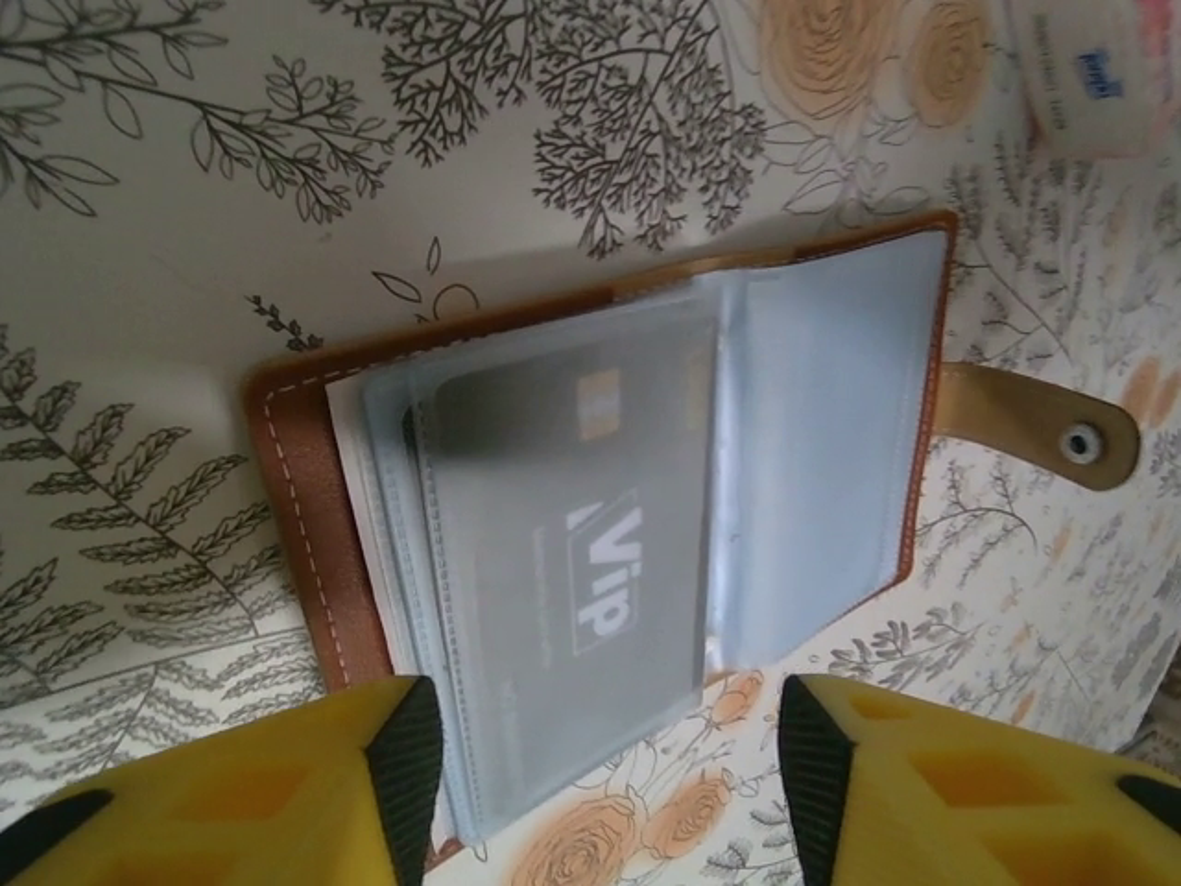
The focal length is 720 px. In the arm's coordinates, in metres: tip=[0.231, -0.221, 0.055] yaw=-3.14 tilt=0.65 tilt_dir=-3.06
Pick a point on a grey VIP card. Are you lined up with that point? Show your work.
Grey VIP card: pixel (574, 536)
Going straight down, the gripper lands at: (495, 600)
Offset right in the picture ≈ 0.016 m
Offset up in the picture ≈ 0.007 m
Picture right, in the arm's axes = (cos(yaw), sin(yaw)) = (cos(-3.14), sin(-3.14)) = (-1.000, -0.002)
Picture up, in the arm's axes = (-sin(yaw), cos(yaw)) = (0.002, -1.000)
Move = offset right × picture right + offset up × picture up = 0.016 × (-1.000, -0.002) + 0.007 × (0.002, -1.000) = (-0.016, -0.007) m
Goal = tip + move = (0.231, -0.221) + (-0.016, -0.007) = (0.215, -0.228) m
Length of the move = √((-0.016)² + (-0.007)²) = 0.017 m
Lined up (within 0.02 m)? 0.017 < 0.02, so yes
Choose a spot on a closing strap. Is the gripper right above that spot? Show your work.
Closing strap: pixel (1034, 425)
Going straight down, the gripper lands at: (495, 600)
Offset right in the picture ≈ 0.139 m
Offset up in the picture ≈ 0.003 m
Picture right, in the arm's axes = (cos(yaw), sin(yaw)) = (cos(-3.14), sin(-3.14)) = (-1.000, -0.002)
Picture up, in the arm's axes = (-sin(yaw), cos(yaw)) = (0.002, -1.000)
Move = offset right × picture right + offset up × picture up = 0.139 × (-1.000, -0.002) + 0.003 × (0.002, -1.000) = (-0.139, -0.003) m
Goal = tip + move = (0.231, -0.221) + (-0.139, -0.003) = (0.092, -0.224) m
Length of the move = √((-0.139)² + (-0.003)²) = 0.139 m
Lined up (within 0.02 m)? 0.139 ≥ 0.02, so no
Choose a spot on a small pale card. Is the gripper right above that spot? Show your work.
Small pale card: pixel (1089, 76)
Going straight down, the gripper lands at: (495, 600)
Offset right in the picture ≈ 0.152 m
Offset up in the picture ≈ 0.080 m
Picture right, in the arm's axes = (cos(yaw), sin(yaw)) = (cos(-3.14), sin(-3.14)) = (-1.000, -0.002)
Picture up, in the arm's axes = (-sin(yaw), cos(yaw)) = (0.002, -1.000)
Move = offset right × picture right + offset up × picture up = 0.152 × (-1.000, -0.002) + 0.080 × (0.002, -1.000) = (-0.152, -0.080) m
Goal = tip + move = (0.231, -0.221) + (-0.152, -0.080) = (0.079, -0.301) m
Length of the move = √((-0.152)² + (-0.080)²) = 0.172 m
Lined up (within 0.02 m)? 0.172 ≥ 0.02, so no
